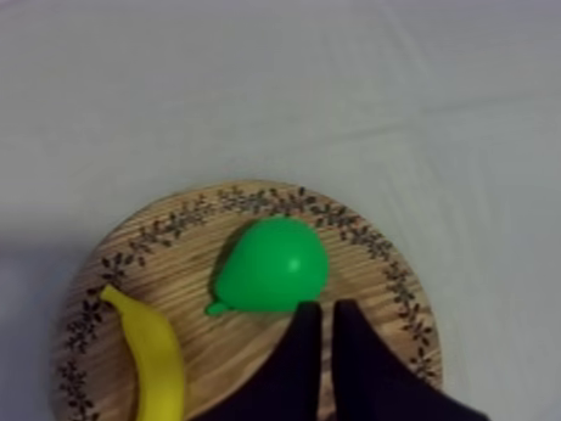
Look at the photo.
Prompt: teleop here, will the pear seen at (x=273, y=276) fit between the pads at 37 millimetres open? (yes/no)
Response: no

